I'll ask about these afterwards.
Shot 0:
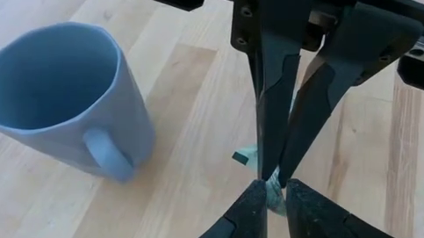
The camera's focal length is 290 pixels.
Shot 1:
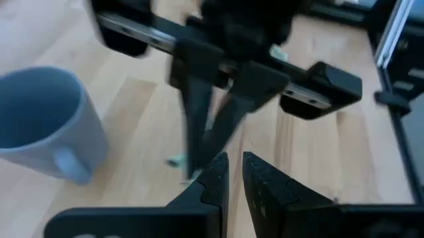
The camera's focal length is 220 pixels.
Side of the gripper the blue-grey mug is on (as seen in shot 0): left
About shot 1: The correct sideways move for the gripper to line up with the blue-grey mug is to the left.
